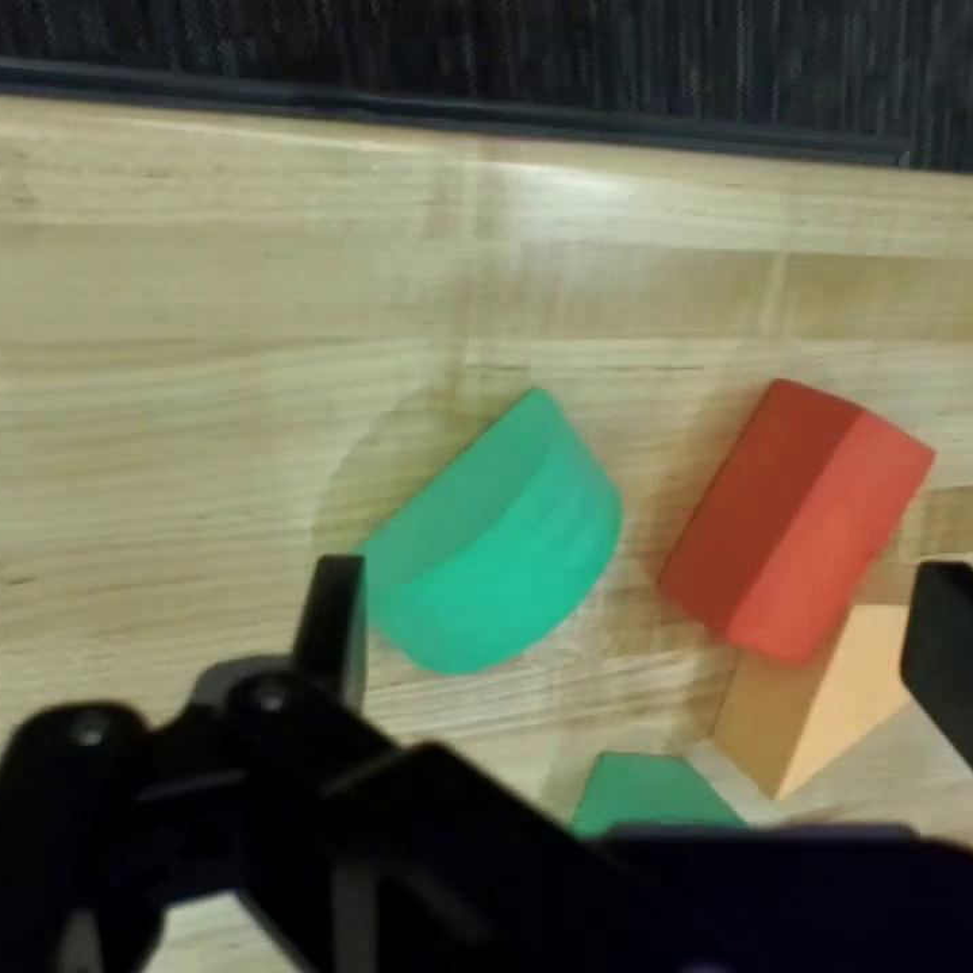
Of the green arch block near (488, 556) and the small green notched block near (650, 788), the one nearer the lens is the green arch block.
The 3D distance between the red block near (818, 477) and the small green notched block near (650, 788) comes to 11.4 cm.
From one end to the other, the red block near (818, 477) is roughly 7.7 cm.
